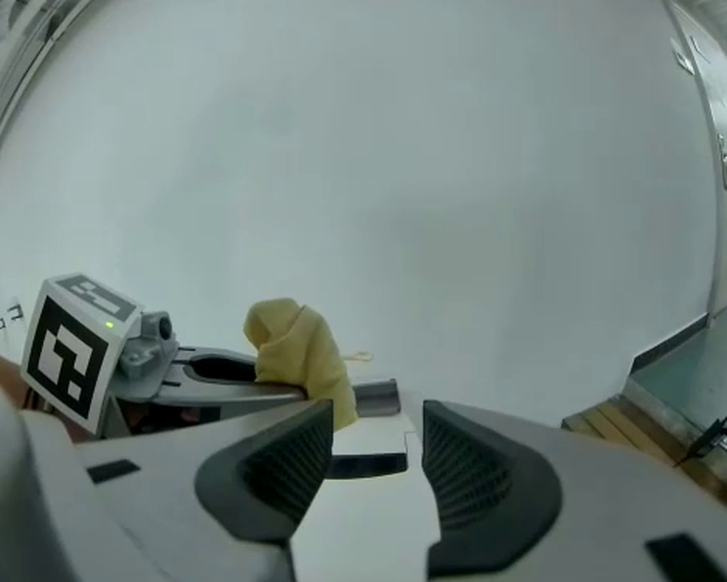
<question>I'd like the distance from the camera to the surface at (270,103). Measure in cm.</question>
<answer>47.8 cm.</answer>
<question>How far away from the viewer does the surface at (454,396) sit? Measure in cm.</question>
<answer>Around 66.6 cm.</answer>
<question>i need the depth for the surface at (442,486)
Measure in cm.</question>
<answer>It's roughly 8.4 cm from the lens.</answer>
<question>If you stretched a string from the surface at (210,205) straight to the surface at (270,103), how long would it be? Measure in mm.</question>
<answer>I'd say 312 mm.</answer>
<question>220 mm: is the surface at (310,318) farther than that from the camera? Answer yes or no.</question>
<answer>no</answer>
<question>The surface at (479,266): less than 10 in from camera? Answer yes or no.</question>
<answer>no</answer>
